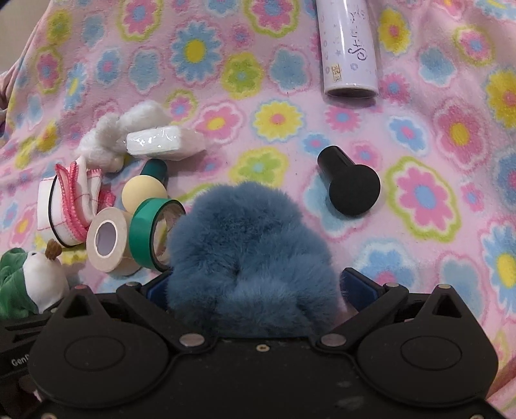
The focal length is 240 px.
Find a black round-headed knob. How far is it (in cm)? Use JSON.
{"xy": [350, 185], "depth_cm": 15.6}
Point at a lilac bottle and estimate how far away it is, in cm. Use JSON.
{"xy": [350, 45], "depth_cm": 20.0}
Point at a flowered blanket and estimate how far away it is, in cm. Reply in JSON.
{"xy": [277, 119], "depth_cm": 24.1}
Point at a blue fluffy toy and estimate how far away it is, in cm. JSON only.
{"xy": [248, 254], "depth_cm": 12.0}
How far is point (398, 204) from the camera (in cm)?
16.6
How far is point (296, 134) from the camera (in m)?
0.226
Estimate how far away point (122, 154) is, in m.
0.215
